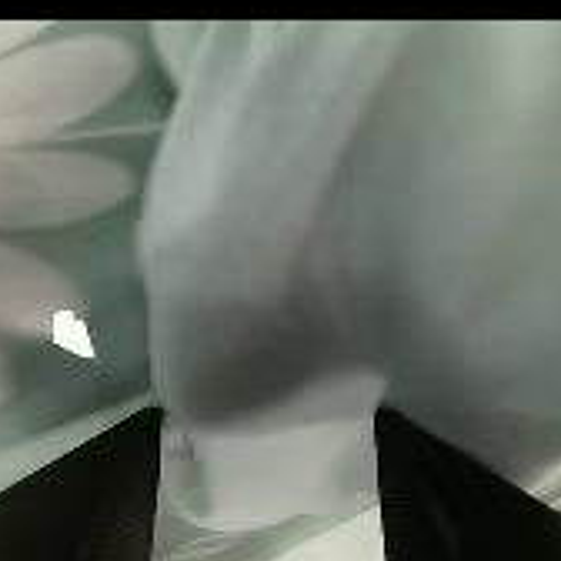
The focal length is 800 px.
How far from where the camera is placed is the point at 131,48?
13.6cm

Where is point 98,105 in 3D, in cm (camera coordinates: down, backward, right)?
(-3.0, -13.7, -3.1)

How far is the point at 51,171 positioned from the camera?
0.136 metres

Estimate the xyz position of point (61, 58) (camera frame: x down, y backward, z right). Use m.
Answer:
(-0.036, -0.130, -0.035)

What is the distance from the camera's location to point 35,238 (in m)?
0.139

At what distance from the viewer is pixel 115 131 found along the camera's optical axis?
0.458ft

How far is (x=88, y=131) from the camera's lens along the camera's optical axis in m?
0.137

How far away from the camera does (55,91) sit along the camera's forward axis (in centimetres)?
13.2

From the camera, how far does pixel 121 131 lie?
0.140 m

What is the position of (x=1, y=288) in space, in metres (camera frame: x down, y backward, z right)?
(0.001, -0.139, -0.048)

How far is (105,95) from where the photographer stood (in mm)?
137

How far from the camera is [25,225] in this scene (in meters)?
0.137
